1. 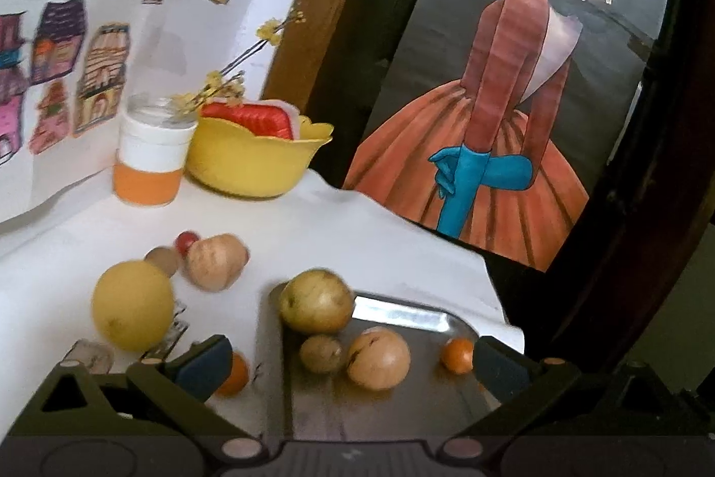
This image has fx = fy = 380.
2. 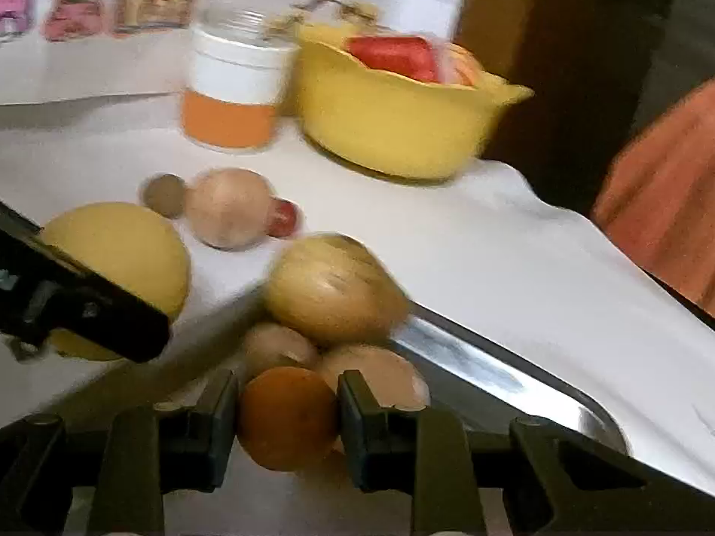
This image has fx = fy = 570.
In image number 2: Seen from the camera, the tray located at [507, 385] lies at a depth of 10in.
